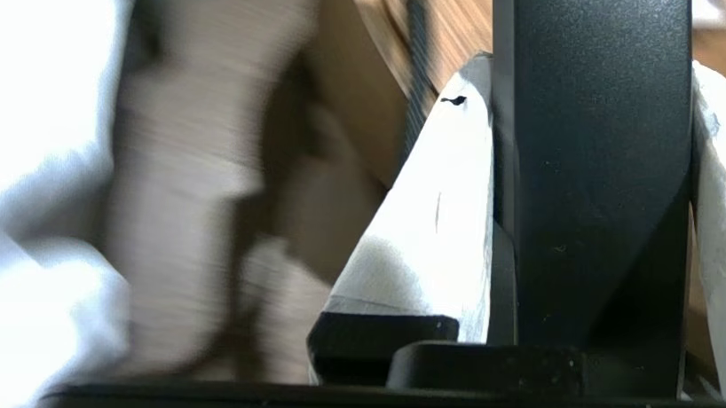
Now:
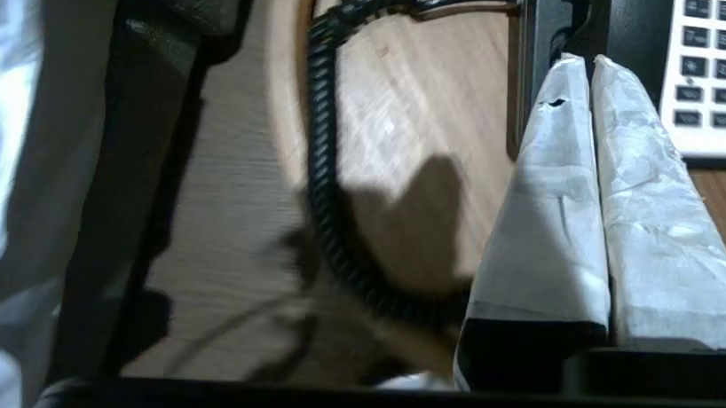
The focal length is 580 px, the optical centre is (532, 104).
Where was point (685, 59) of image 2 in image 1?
out of view
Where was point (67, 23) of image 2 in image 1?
out of view
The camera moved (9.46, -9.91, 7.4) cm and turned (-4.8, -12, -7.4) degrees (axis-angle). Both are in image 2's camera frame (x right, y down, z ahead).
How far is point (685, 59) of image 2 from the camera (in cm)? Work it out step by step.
In image 1: out of view, so can't triangulate
Estimated depth ≈ 29.2 cm
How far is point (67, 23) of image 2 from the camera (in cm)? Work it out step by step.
In image 1: out of view, so can't triangulate
Estimated depth ≈ 38.2 cm
